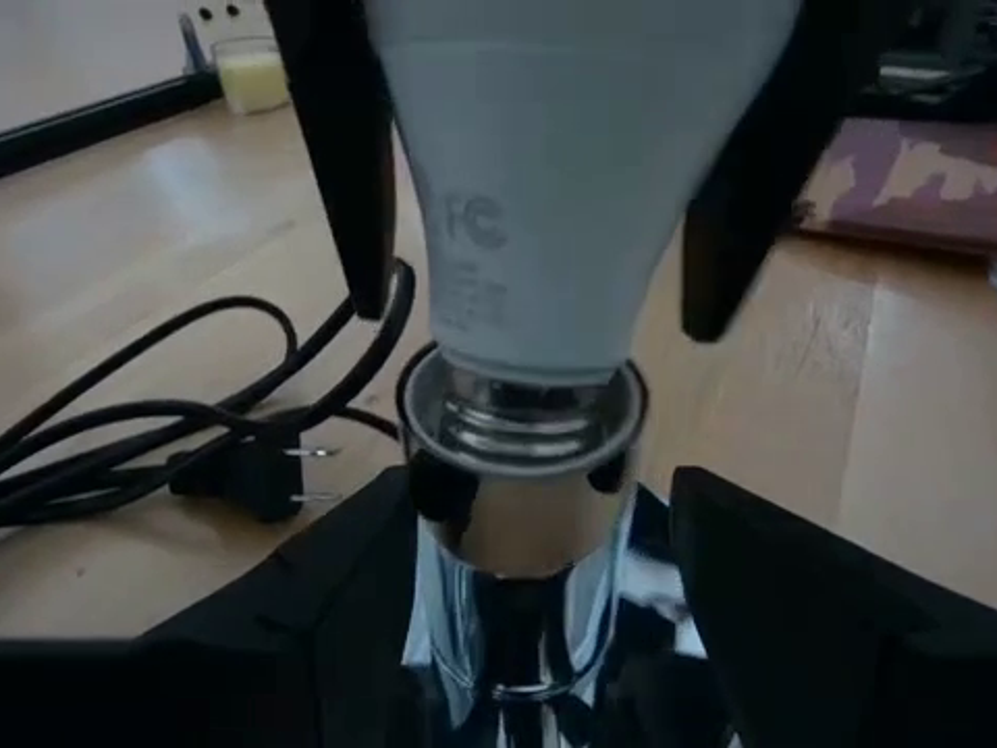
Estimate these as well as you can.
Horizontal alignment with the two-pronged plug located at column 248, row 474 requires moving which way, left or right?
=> left
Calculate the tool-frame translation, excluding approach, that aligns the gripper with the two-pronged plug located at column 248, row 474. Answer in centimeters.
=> 7.7 to the left / 3.6 down
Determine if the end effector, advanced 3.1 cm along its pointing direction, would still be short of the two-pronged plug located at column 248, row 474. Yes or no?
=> Yes.
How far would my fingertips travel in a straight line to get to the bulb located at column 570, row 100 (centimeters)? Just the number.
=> 6.5
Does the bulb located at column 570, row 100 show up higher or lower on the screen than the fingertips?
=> Higher.
